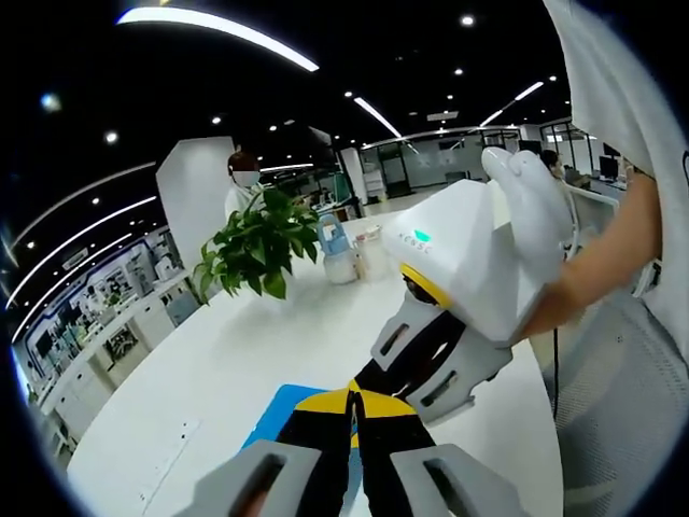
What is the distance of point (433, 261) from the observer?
0.245 feet

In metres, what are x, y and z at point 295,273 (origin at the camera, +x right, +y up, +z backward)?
(-0.238, 0.010, -0.893)

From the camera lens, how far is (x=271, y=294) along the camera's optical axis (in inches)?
21.20

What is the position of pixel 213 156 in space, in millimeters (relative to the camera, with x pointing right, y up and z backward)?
(-2203, 1858, -2677)

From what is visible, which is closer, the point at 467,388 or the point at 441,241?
the point at 441,241

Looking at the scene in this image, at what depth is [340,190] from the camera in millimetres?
1779

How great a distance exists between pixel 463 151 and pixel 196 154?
18.949 feet

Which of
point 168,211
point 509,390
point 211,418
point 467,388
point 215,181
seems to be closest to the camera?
point 467,388

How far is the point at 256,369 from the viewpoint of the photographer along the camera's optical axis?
422 millimetres

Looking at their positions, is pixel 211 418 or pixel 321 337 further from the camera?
pixel 321 337

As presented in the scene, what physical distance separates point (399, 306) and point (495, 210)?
1.446 ft

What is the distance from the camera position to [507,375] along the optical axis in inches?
9.89

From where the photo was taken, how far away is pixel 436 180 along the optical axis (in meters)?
5.252

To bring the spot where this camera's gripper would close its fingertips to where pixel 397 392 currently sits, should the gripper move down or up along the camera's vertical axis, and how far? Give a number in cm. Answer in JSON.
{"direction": "down", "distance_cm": 2.6}

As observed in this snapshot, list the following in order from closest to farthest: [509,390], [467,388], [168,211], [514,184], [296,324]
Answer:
[514,184] → [467,388] → [509,390] → [296,324] → [168,211]

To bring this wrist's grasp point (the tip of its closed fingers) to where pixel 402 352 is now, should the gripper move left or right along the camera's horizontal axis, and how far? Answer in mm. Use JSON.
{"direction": "right", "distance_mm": 27}

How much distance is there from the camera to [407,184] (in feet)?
18.002

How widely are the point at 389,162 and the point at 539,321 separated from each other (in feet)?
20.204

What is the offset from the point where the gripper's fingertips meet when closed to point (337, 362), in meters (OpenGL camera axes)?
(-0.035, -0.101, -0.278)

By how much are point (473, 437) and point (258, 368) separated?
16.44 inches

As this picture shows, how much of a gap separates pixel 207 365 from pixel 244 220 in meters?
0.397

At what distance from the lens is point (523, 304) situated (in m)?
0.072

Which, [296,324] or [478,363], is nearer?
[478,363]

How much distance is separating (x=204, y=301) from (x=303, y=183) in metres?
5.174

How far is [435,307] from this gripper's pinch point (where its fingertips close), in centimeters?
6.4

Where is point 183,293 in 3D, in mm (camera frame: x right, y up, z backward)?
(-2774, -290, -2902)

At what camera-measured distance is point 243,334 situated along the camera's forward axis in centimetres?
56.9
